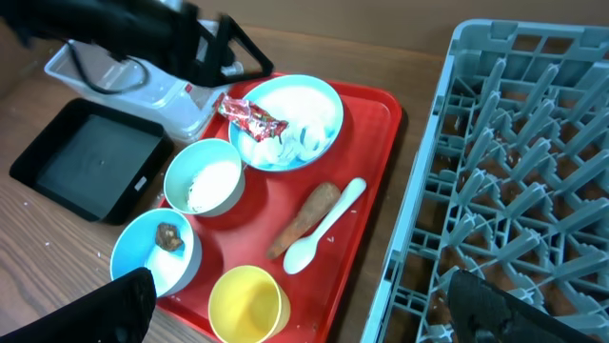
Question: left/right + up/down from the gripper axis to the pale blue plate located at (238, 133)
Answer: Left: 10.7 cm; down: 8.5 cm

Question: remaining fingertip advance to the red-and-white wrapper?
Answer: 40.4 cm

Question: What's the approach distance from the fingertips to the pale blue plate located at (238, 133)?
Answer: 41.5 cm

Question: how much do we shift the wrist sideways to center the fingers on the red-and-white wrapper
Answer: Left: 8.0 cm

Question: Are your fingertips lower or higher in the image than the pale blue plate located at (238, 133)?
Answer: Lower

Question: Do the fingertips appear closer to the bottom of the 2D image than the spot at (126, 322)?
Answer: No

